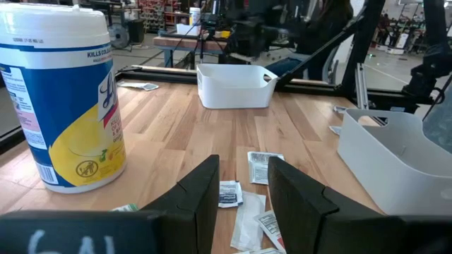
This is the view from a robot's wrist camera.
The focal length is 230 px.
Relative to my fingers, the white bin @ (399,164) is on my right.
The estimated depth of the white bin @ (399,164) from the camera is 11 in.
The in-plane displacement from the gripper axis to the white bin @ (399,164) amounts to 8 in to the right and 3 in down.
